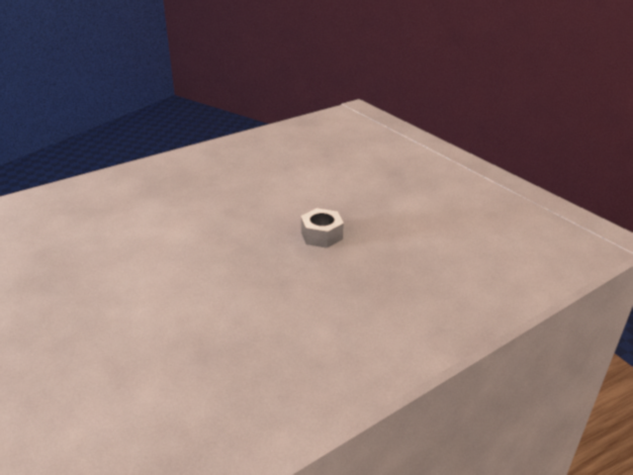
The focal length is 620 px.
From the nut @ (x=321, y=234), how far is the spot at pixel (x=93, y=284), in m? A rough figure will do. Approximately 0.11 m.
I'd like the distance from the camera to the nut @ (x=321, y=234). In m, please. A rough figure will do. Approximately 0.30 m.
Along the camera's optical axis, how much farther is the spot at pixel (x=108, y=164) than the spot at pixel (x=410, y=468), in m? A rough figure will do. Approximately 2.86 m.
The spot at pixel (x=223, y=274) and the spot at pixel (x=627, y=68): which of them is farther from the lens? The spot at pixel (x=627, y=68).
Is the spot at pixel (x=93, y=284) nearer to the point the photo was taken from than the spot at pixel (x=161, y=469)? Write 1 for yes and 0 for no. 0
